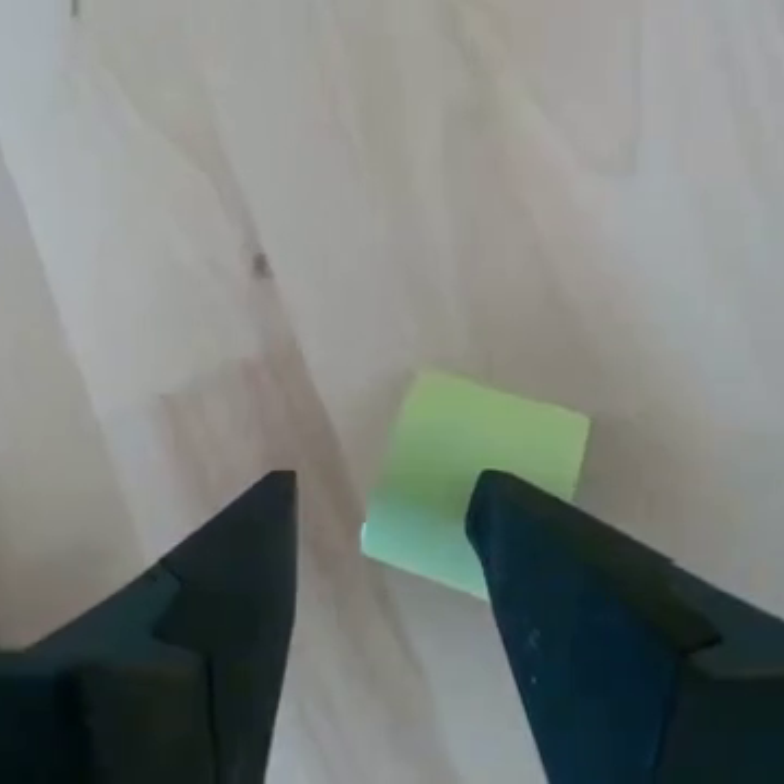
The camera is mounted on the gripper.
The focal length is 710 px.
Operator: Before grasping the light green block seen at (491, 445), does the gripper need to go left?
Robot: Nope
